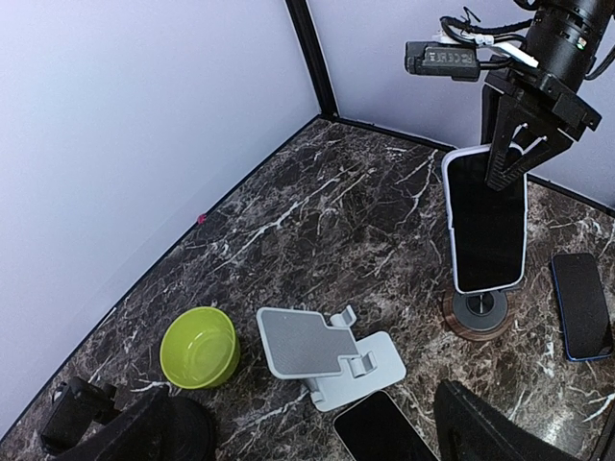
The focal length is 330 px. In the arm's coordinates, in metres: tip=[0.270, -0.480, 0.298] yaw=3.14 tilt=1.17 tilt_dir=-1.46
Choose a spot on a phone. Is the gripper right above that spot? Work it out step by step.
Phone: at (375, 431)
Going straight down, the gripper lands at: (374, 452)
Gap right in the image ≈ 0.002 m
Gap up in the image ≈ 0.024 m
Image right, in the arm's axes = (cos(yaw), sin(yaw)) = (cos(3.14), sin(3.14)) = (-1.000, 0.002)
Image up, in the arm's axes = (-sin(yaw), cos(yaw)) = (-0.002, -1.000)
Move = gap right × image right + gap up × image up = 0.002 × (-1.000, 0.002) + 0.024 × (-0.002, -1.000) = (-0.002, -0.024) m
New position = tip + move = (0.270, -0.480) + (-0.002, -0.024) = (0.268, -0.504) m
Length of the move = √((-0.002)² + (-0.024)²) = 0.024 m
Lined up (within 0.02 m)? 0.024 ≥ 0.02, so no
